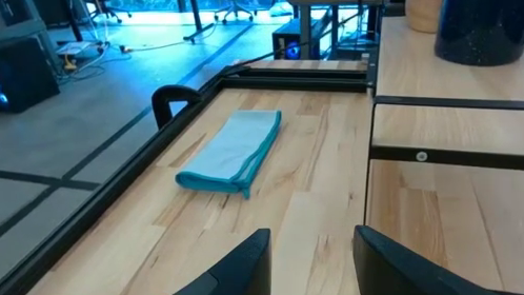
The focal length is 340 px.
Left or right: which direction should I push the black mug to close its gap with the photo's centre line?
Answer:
left
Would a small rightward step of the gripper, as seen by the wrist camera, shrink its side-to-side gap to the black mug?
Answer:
yes
